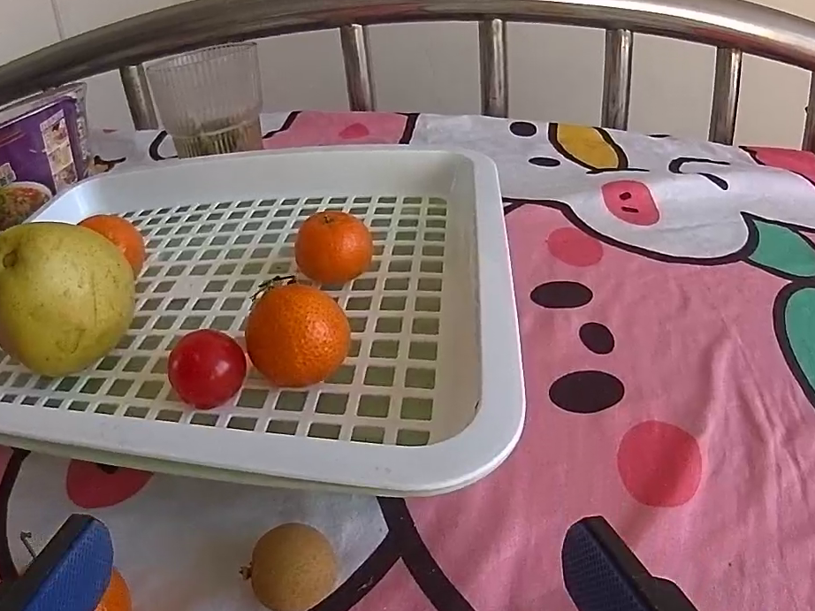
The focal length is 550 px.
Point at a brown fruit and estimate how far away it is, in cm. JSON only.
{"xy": [290, 573], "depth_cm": 14.3}
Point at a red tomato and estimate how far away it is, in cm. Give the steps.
Location: (206, 369)
Opposite edges: (178, 396), (234, 340)
Apparent span = √((234 − 178)² + (396 − 340)²) = 79 px
True span ≈ 2.9 cm
Depth = focal length × true span ÷ apparent span = 550 × 2.9 ÷ 79 = 20.2 cm
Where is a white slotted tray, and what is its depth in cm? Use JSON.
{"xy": [422, 408], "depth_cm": 19.4}
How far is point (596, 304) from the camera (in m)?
0.243
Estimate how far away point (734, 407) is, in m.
0.181
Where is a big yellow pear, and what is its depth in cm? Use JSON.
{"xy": [59, 289], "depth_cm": 19.5}
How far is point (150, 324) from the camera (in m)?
0.257
